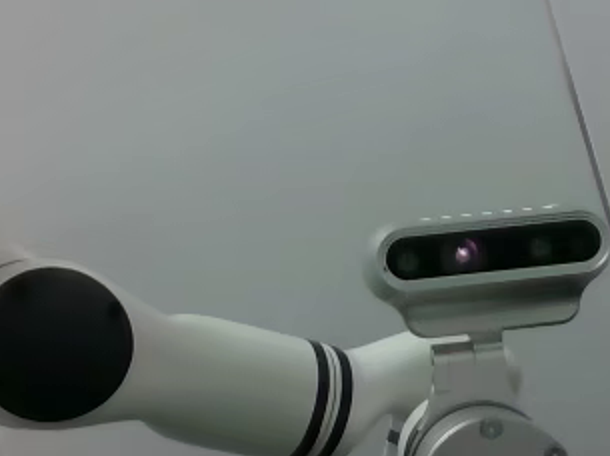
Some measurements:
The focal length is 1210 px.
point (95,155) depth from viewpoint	77 cm.
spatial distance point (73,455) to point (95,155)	18 cm.
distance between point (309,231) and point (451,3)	17 cm.
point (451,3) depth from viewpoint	75 cm.
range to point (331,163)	75 cm.
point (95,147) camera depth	77 cm.
